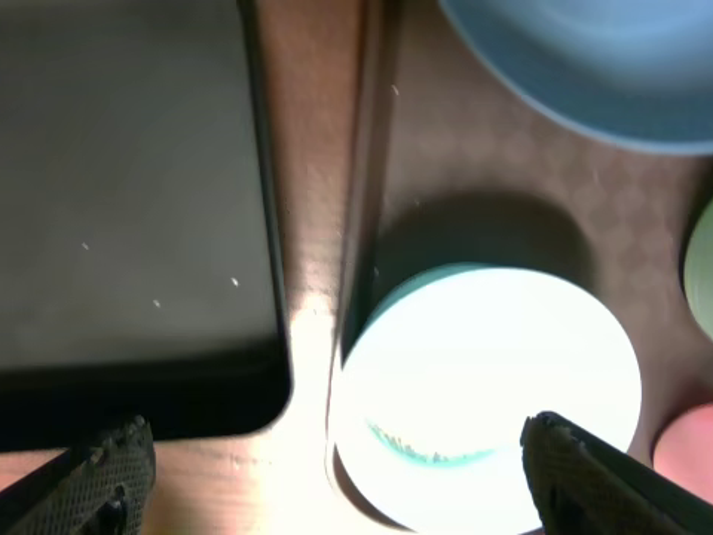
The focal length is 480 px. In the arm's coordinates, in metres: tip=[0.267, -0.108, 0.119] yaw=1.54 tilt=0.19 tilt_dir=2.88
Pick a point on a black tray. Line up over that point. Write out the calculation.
Black tray: pixel (72, 297)
Going straight down, the gripper lands at: (321, 267)
Error right in the picture ≈ -0.114 m
Error up in the picture ≈ -0.014 m
Picture right, in the arm's axes = (cos(yaw), sin(yaw)) = (cos(1.54), sin(1.54)) = (0.031, 1.000)
Picture up, in the arm's axes = (-sin(yaw), cos(yaw)) = (-1.000, 0.031)
Move = error right · picture right + error up · picture up = -0.114 · (0.031, 1.000) + (-0.014) · (-1.000, 0.031) = (0.010, -0.114) m
Target = tip + move = (0.267, -0.108) + (0.010, -0.114) = (0.277, -0.222) m
Distance to move = √(0.010² + (-0.114)²) = 0.114 m
Lined up already (within 0.02 m)? 0.114 ≥ 0.02, so no
